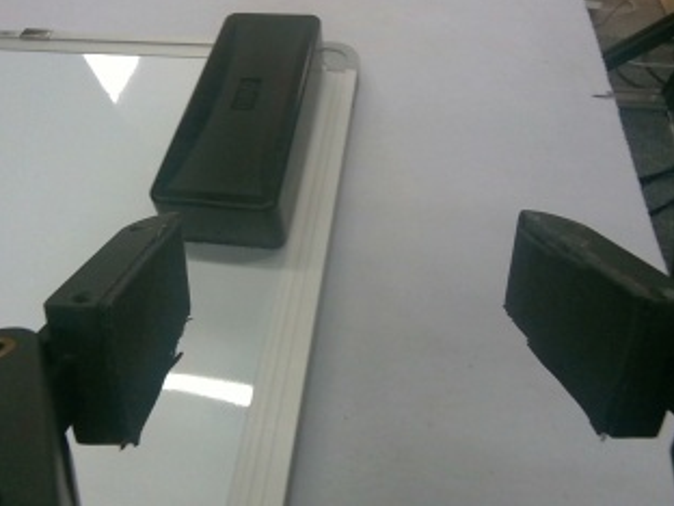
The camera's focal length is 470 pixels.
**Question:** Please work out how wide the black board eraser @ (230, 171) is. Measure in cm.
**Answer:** 5.3 cm

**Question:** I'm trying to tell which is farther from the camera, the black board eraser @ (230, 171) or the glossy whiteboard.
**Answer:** The glossy whiteboard

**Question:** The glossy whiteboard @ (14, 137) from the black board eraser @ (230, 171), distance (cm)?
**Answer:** 14.5 cm

